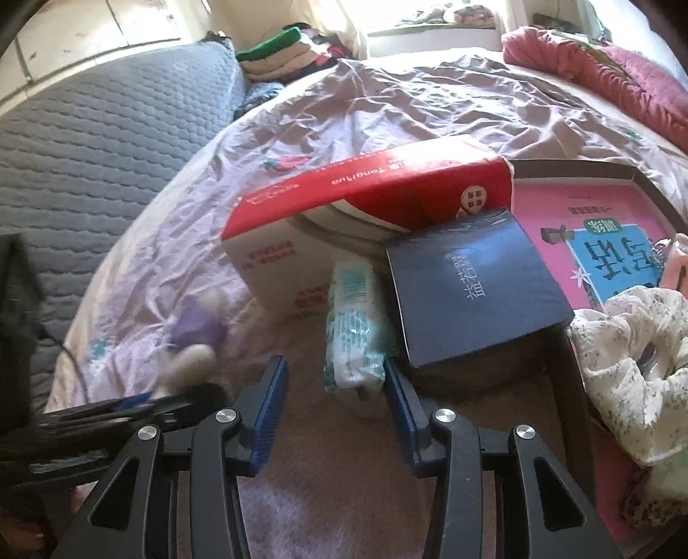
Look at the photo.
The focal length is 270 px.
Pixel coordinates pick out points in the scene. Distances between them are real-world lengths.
Q: What is the direct line distance between the spot at pixel x=459, y=161 and the spot at pixel x=492, y=230?
A: Roughly 4.3 centimetres.
Q: What is the direct line distance between the spot at pixel x=193, y=205 and the spot at pixel x=264, y=491?
A: Roughly 42.7 centimetres.
Q: What is the direct line distance between the spot at pixel x=111, y=218 and the spot at pixel x=413, y=364?
A: Roughly 68.7 centimetres.
Q: I wonder if the spot at pixel x=111, y=218 is further away from the camera than the spot at pixel x=413, y=364. (yes/no)
A: Yes.
Q: Determine whether the spot at pixel x=492, y=230 is located at a distance greater than 20 centimetres from the camera. (yes/no)
A: No.
